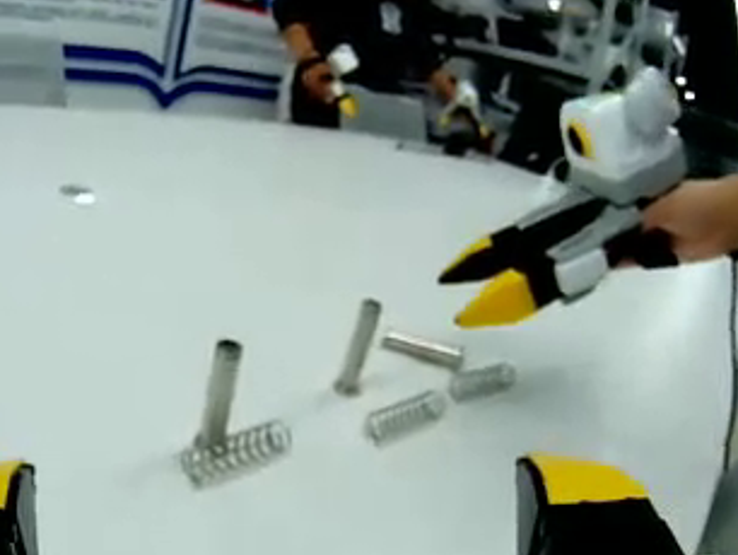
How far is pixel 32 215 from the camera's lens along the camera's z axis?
1.264ft

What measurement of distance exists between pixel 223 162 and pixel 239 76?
1888mm

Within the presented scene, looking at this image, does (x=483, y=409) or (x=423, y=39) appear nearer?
(x=483, y=409)

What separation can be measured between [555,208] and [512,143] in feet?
6.845

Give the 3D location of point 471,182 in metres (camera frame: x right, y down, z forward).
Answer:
(0.247, -0.219, 1.181)

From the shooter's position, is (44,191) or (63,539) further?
(44,191)

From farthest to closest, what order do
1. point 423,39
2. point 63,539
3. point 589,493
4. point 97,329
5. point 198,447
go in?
point 423,39 > point 97,329 > point 198,447 > point 63,539 > point 589,493

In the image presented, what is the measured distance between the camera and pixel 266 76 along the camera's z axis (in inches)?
97.81

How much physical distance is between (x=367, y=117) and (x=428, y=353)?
132.3cm

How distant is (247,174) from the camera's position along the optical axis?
0.712m

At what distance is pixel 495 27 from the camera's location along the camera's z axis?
2.272 meters

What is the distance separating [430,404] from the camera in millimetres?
295

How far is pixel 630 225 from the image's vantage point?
0.944 feet

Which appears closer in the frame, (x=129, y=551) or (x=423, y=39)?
(x=129, y=551)

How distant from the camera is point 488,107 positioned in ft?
8.453

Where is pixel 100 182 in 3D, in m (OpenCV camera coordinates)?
(-0.304, -0.106, 0.516)

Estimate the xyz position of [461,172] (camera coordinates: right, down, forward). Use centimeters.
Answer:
(24.1, -26.0, 126.9)

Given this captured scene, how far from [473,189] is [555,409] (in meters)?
0.797

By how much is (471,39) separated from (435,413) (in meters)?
2.429

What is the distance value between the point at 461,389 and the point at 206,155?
0.604m

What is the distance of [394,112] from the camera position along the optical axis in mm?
1631

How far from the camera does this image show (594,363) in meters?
0.423

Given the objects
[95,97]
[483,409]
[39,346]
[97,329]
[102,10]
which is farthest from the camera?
[95,97]
